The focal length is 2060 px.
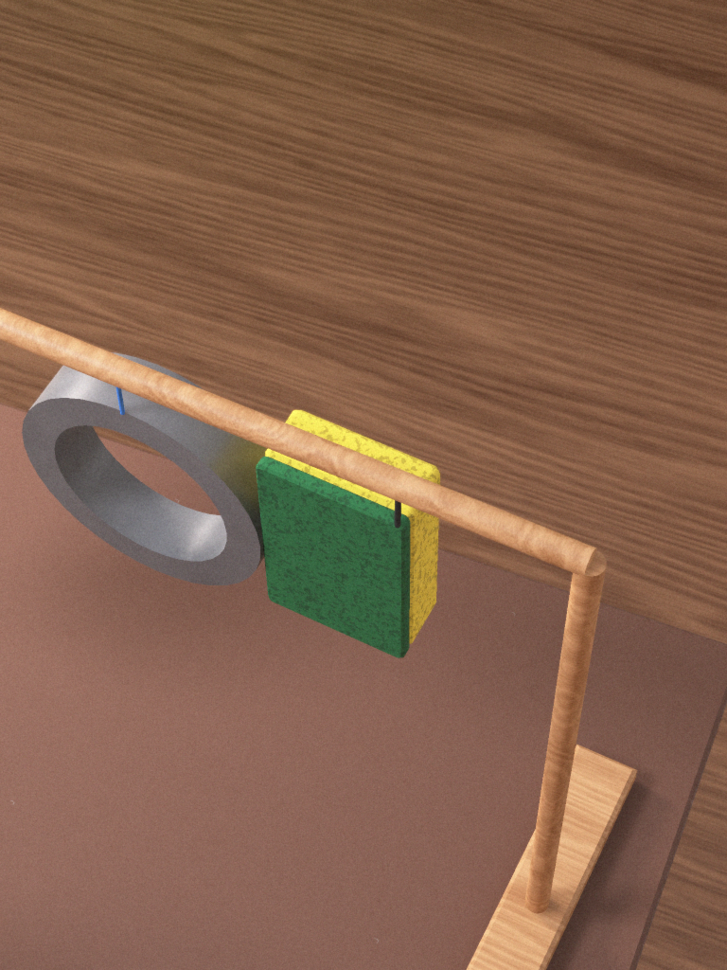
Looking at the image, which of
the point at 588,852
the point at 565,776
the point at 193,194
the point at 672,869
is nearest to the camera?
the point at 565,776

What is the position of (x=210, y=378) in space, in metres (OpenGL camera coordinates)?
(-0.155, 0.108, -2.093)

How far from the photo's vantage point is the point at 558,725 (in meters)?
0.758

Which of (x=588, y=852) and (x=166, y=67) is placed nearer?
(x=588, y=852)

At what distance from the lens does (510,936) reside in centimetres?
89.3

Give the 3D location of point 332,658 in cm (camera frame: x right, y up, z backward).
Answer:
(-1.5, -8.3, -98.6)

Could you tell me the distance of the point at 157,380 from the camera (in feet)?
2.334

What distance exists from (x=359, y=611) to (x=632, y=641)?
0.842 ft

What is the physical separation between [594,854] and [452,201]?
1394 millimetres

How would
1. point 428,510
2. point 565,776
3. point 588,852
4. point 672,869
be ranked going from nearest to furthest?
1. point 428,510
2. point 565,776
3. point 588,852
4. point 672,869

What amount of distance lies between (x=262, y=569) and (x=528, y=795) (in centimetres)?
17.5

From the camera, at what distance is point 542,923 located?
2.942ft

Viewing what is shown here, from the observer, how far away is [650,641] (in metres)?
0.990

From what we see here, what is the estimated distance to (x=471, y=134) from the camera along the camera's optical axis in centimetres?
228.4

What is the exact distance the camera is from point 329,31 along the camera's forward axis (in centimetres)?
237.8

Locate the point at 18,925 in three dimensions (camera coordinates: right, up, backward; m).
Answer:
(-0.153, -0.195, -0.910)

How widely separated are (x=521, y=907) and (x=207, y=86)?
62.28 inches

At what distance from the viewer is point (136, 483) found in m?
0.826

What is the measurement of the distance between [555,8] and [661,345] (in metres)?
0.506

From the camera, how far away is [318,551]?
75.2 cm

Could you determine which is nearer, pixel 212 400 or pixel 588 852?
pixel 212 400

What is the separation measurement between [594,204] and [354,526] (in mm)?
1553
